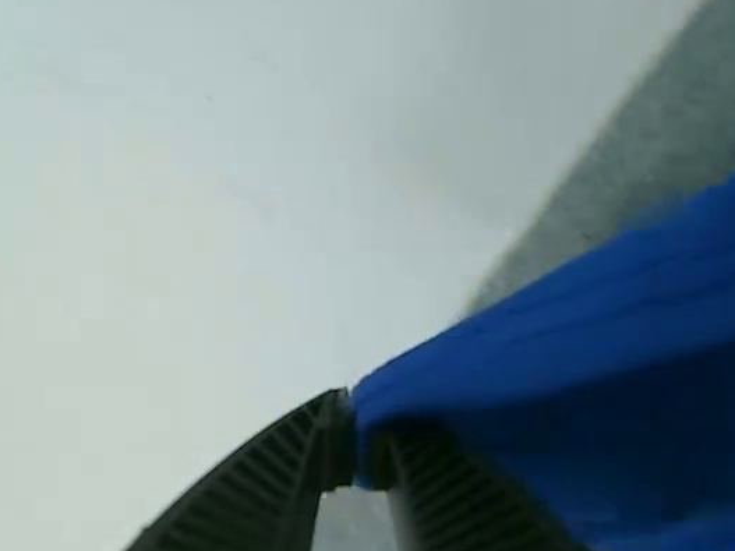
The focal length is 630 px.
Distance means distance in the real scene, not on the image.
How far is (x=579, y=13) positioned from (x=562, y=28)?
11 millimetres

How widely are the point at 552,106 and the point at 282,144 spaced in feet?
0.46

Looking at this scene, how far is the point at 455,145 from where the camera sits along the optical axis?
0.32 m

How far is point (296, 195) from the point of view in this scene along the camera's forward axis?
0.30 m

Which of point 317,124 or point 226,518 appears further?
point 317,124

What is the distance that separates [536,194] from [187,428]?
0.747 feet

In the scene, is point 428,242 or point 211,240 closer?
point 211,240

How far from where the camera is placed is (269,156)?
11.46 inches

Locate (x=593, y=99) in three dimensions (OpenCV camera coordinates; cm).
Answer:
(11.9, -9.3, 33.2)

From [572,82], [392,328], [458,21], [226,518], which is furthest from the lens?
[392,328]

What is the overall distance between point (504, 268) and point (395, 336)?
0.241ft

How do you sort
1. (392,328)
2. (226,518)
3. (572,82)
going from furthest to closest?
(392,328) > (572,82) > (226,518)

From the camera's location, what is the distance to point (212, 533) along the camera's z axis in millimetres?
89

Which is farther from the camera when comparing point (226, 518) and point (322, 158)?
point (322, 158)

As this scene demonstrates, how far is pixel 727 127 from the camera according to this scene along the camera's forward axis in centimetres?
28.9

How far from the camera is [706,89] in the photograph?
0.994 ft

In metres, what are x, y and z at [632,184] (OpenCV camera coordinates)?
(0.133, -0.046, 0.315)

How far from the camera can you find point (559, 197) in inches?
13.54

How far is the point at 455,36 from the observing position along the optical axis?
29.2 cm

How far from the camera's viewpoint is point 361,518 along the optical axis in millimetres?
377

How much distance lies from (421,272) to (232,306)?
103 millimetres

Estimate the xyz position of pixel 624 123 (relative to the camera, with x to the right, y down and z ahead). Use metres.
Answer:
(0.135, -0.080, 0.330)

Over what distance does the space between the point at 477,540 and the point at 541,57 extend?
0.900 ft
